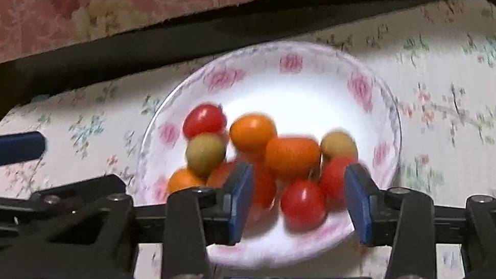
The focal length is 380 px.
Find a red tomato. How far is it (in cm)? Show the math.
Pixel: (204, 120)
Endpoints: (183, 123), (224, 116)
Size in pixels = √((224 - 183)² + (123 - 116)²) = 42 px
True size ≈ 3.1 cm
Depth = focal length · true size / size in pixels = 380 · 3.1 / 42 = 28.0 cm
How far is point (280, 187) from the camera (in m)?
0.233
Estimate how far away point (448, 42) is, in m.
0.319
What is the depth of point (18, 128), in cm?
33.6
